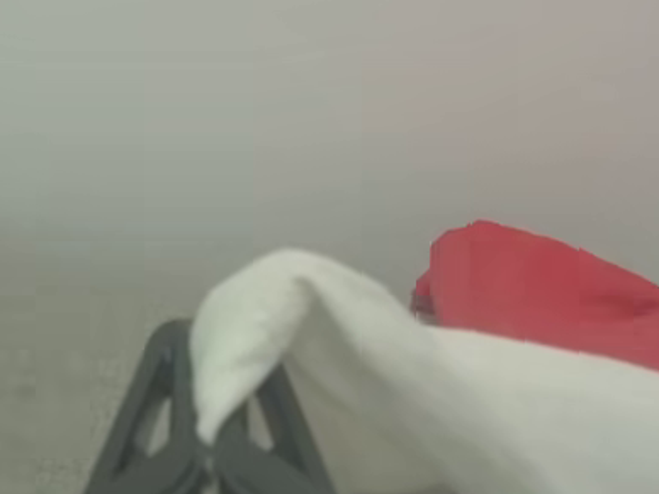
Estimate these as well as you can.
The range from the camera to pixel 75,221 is 17.7in.
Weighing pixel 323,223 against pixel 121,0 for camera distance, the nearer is pixel 121,0.
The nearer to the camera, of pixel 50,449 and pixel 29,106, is pixel 50,449.
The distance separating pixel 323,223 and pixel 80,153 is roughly 5.3in.
